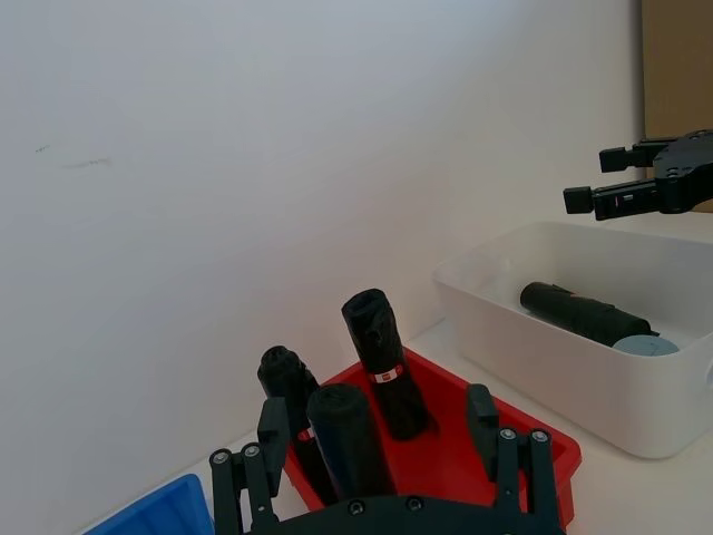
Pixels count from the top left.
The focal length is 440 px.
Q: what is the distance from camera to point (467, 367) minus the distance to point (7, 321)
A rough figure will do. Spell it out.
A: fourteen centimetres
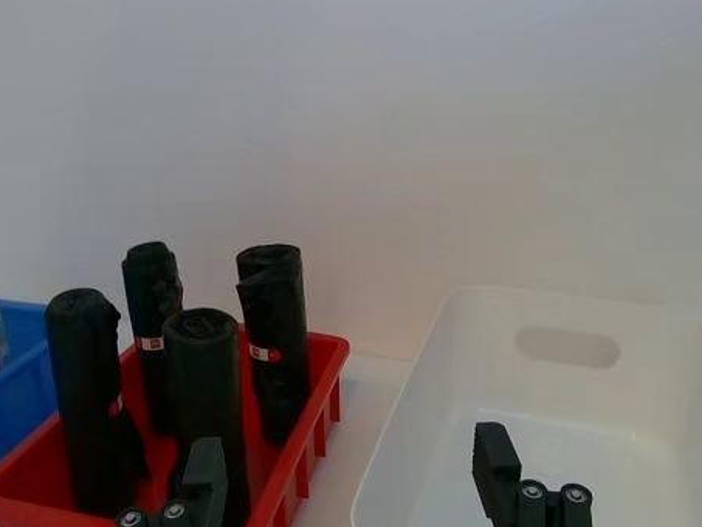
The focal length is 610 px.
Q: what is the distance from camera to point (521, 431) minus the distance to point (685, 479)
A rough figure will do. Spell it out.
A: seven centimetres
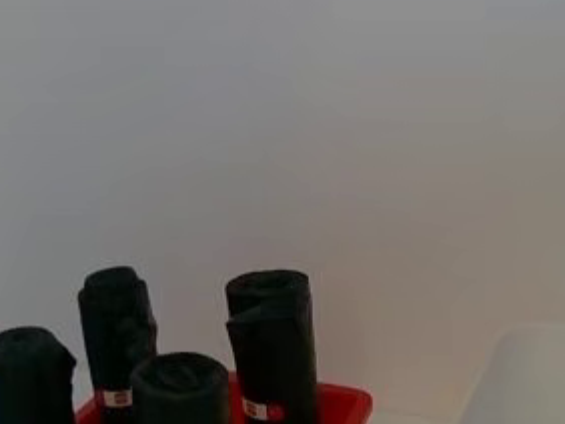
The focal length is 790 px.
Q: what is the distance from camera to point (309, 57) minus the distance to point (159, 379)
A rough figure will do. Spell it out.
A: twenty-one centimetres
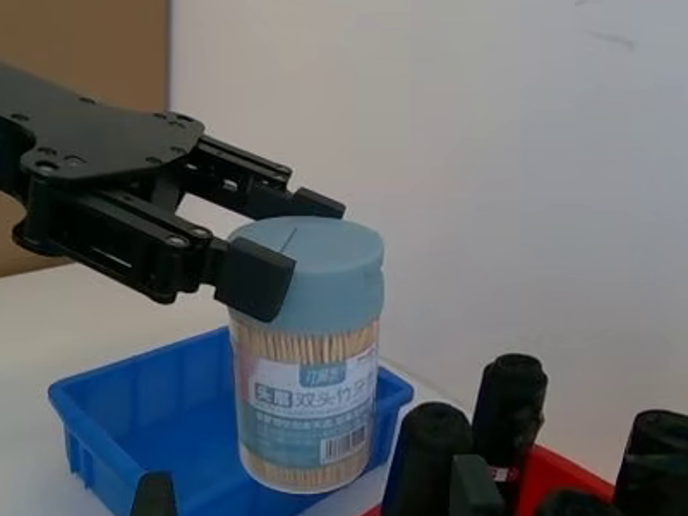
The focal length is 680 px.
Q: what is the distance from camera to point (115, 0) minus the distance to point (371, 84)
A rough figure will do. Spell it out.
A: fifteen centimetres
